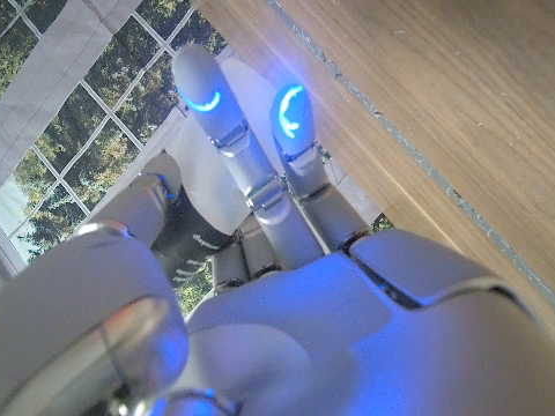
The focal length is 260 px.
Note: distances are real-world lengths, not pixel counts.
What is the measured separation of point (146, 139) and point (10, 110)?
200 mm

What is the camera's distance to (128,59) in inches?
14.46

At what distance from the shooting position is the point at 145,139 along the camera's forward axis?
0.373m

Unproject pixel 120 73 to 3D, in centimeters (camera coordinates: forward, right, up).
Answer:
(36.7, -22.9, 18.0)

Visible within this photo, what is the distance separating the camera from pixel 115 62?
1.201 ft

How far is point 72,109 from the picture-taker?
1.197 ft

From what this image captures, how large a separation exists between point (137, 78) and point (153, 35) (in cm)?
6.1

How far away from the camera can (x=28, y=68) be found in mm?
356

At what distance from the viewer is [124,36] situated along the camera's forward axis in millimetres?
366

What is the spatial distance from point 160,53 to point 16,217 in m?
0.311

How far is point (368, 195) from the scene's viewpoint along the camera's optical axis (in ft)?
1.265

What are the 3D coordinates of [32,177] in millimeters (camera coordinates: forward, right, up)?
(364, -365, 42)

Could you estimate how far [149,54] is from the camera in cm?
36.9

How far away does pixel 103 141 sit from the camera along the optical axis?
370 mm

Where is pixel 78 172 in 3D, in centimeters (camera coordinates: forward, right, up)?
(37.0, -30.0, 4.8)

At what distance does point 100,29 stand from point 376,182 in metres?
0.434

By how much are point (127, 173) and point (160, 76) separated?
0.139 metres

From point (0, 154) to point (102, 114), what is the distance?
0.526 ft
